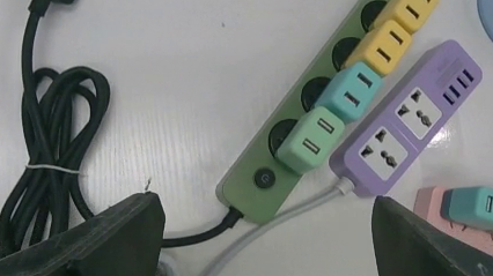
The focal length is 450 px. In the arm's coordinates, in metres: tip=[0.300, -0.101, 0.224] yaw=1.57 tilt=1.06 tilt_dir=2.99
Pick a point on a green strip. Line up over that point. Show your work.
Green strip: at (265, 154)
Going straight down, the gripper lands at: (201, 211)
Gap right in the image ≈ 0.044 m
Gap up in the image ≈ 0.043 m
Image right, in the arm's axes = (cos(yaw), sin(yaw)) = (cos(1.57), sin(1.57)) = (0.001, 1.000)
Image up, in the arm's axes = (-sin(yaw), cos(yaw)) = (-1.000, 0.001)
Move = gap right * image right + gap up * image up = 0.044 * (0.001, 1.000) + 0.043 * (-1.000, 0.001) = (-0.043, 0.044) m
Goal = tip + move = (0.300, -0.101) + (-0.043, 0.044) = (0.257, -0.057) m
Distance to move = sqrt((-0.043)^2 + 0.044^2) = 0.062 m
Lined up before moving (within 0.02 m)? 0.062 >= 0.02, so no
